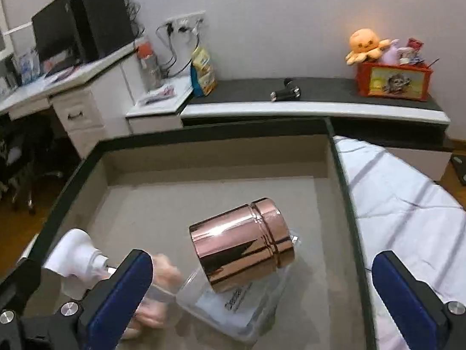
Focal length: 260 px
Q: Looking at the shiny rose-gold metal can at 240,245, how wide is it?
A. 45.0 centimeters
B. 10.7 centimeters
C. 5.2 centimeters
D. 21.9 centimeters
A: C
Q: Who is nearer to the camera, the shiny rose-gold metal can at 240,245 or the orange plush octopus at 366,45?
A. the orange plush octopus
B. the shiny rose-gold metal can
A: B
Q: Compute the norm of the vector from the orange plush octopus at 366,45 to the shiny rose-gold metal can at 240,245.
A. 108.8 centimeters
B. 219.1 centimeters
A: A
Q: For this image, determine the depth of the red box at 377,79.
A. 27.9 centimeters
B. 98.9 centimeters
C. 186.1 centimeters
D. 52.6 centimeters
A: B
